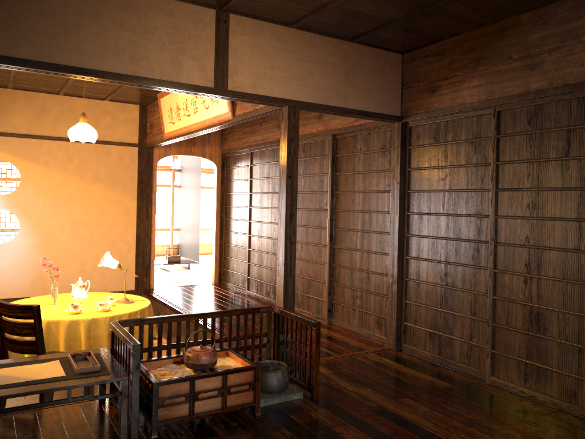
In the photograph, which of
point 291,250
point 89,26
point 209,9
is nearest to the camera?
point 89,26

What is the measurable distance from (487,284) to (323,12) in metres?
2.29

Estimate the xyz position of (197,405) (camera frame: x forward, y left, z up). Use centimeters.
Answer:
(281, 53, -111)

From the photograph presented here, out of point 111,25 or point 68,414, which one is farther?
point 111,25

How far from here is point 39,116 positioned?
6.44m

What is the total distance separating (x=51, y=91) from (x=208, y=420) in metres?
5.11

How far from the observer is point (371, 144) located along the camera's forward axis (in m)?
4.88

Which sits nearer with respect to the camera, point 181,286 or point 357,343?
point 357,343

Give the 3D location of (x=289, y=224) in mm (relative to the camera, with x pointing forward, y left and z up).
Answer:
(3852, 20, -153)

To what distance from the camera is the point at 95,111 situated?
22.3 feet

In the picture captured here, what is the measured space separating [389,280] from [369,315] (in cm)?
53

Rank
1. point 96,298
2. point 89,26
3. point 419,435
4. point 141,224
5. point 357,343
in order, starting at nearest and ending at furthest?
1. point 419,435
2. point 89,26
3. point 357,343
4. point 96,298
5. point 141,224

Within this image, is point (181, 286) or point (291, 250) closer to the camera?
point (291, 250)

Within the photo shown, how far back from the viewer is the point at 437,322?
4.13m

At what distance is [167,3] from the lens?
11.0 feet

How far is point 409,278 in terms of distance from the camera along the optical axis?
441 centimetres

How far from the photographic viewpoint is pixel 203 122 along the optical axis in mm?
5257

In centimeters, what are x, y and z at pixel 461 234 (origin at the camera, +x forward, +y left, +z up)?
(394, -132, -23)

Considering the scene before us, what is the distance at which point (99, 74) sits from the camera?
312cm

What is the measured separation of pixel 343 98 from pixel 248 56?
2.90 ft

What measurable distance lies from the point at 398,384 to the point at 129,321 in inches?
74.5

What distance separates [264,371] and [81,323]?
73.6 inches

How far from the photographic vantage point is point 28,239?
639 centimetres
